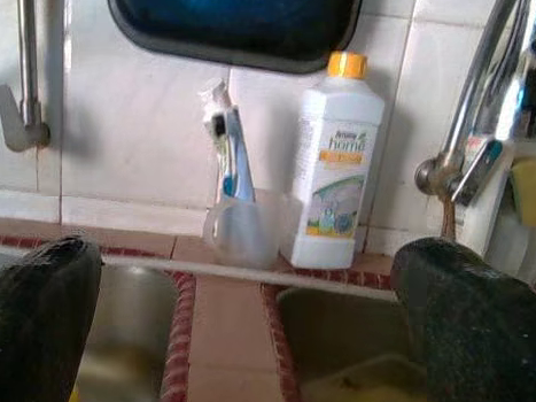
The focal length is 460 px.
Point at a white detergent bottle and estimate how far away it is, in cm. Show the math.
Pixel: (340, 109)
Edges: (316, 267), (351, 53)
Apparent size = √((351 - 316)² + (267 - 53)²) = 217 px
Physical size ≈ 22.8 cm
Depth = focal length · physical size / apparent size = 460 · 22.8 / 217 = 48.3 cm
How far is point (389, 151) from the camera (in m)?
0.55
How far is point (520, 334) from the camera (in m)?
0.07
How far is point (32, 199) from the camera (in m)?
0.57
